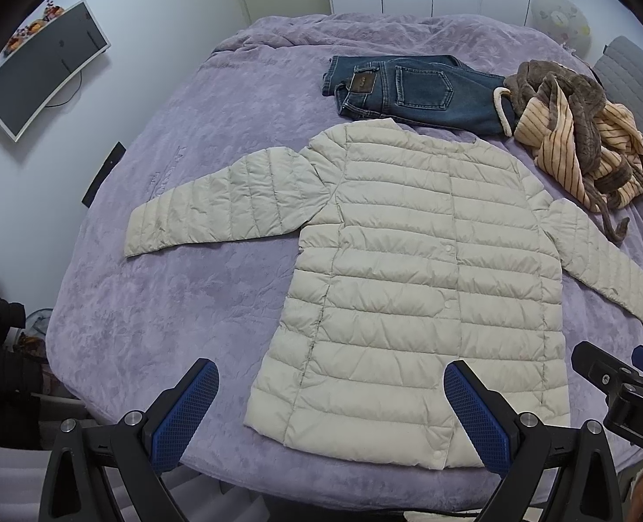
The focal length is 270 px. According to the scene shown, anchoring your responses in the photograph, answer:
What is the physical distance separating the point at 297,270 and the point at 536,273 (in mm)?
355

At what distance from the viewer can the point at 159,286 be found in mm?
403

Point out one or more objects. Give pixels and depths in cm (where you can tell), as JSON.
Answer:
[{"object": "monitor", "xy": [43, 68]}, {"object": "cream quilted puffer jacket", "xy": [414, 269], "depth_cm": 32.9}, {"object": "purple bedspread", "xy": [195, 291], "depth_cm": 38.7}]

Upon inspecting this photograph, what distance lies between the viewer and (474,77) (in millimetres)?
456

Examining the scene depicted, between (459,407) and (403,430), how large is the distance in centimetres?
19.5

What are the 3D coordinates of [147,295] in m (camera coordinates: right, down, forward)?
(-0.305, 0.053, 0.400)

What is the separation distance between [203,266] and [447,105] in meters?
0.587

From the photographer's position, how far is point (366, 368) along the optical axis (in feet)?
0.943

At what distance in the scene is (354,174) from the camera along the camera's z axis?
1.381 ft

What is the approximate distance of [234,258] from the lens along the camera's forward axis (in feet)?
1.320

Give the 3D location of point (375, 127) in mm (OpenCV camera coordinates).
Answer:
(96, -245, 443)

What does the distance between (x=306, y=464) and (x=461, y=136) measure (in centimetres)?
63.4

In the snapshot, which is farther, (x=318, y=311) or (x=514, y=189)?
(x=514, y=189)

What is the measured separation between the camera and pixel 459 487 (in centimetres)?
20.8

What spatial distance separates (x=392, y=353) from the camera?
11.47 inches

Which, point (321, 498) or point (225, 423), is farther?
point (225, 423)

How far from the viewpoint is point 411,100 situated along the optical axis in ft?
1.595

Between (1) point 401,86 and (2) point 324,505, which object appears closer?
(2) point 324,505
